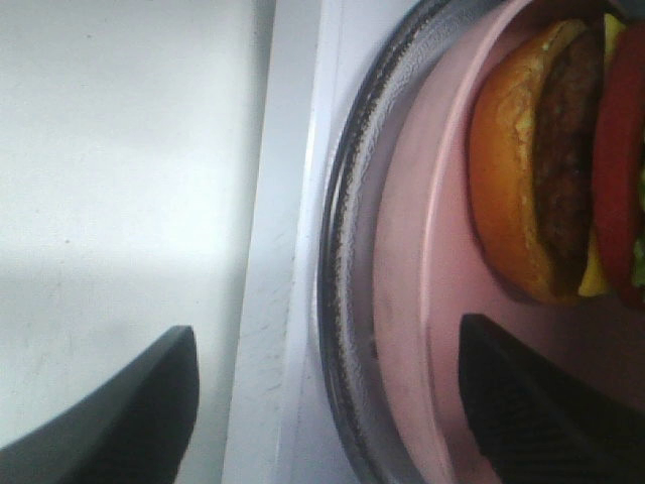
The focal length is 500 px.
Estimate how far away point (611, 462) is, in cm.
6.8
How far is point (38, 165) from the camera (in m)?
0.152
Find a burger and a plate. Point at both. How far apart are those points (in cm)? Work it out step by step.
Burger: at (549, 162), depth ≈ 17.0 cm
Plate: at (423, 304), depth ≈ 13.4 cm
Offset in the image plane ≈ 6.5 cm
Depth offset = 17.0 − 13.4 = 3.6 cm
Straight-line distance = √(offset in the image plane² + depth offset²) = √(6.5² + 3.6²) = 7.4 cm
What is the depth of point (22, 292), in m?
0.150
